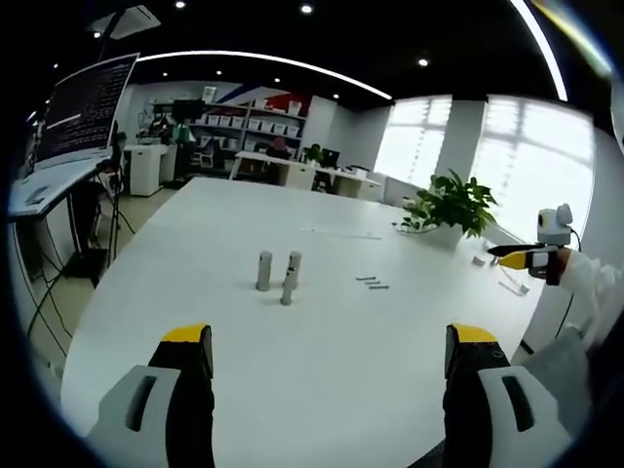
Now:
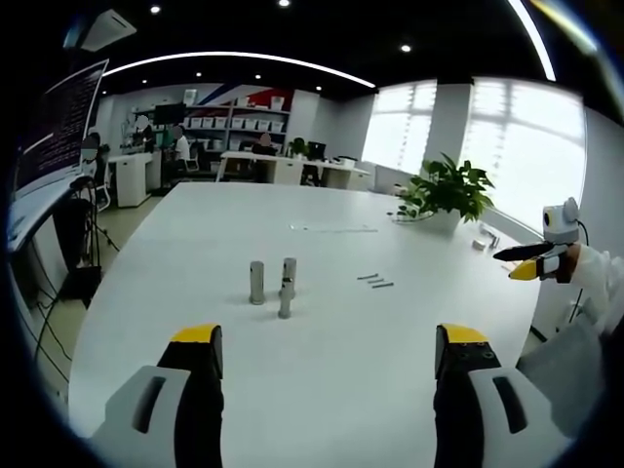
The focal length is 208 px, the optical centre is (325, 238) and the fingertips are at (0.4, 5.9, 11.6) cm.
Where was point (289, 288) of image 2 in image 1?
[292, 278]
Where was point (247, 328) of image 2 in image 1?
[250, 312]
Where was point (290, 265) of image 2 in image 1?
[295, 258]
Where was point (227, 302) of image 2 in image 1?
[234, 287]
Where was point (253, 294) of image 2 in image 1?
[260, 282]
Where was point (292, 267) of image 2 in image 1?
[298, 260]
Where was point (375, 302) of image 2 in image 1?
[372, 302]
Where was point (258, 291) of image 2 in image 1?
[265, 279]
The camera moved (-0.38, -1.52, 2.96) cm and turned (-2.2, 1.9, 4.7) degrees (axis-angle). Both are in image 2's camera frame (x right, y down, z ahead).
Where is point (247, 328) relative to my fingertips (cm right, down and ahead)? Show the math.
Same point in image 1: (250, 312)
Lens distortion: too large to triangulate
Depth by eye ≈ 24.0 cm
Right of the camera ≈ -10.4 cm
Down from the camera ≈ 11.8 cm
Offset = (right, down, depth) - fingertips = (-10.4, 11.8, 24.0) - (0.4, 5.9, 11.6) = (-10.8, 5.9, 12.4) cm
Between the fingers? no
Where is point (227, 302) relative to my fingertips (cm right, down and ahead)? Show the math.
Same point in image 1: (234, 287)
Lens distortion: too large to triangulate
Depth by eye ≈ 27.2 cm
Right of the camera ≈ -14.6 cm
Down from the camera ≈ 9.6 cm
Offset = (right, down, depth) - fingertips = (-14.6, 9.6, 27.2) - (0.4, 5.9, 11.6) = (-15.0, 3.7, 15.6) cm
Between the fingers? no
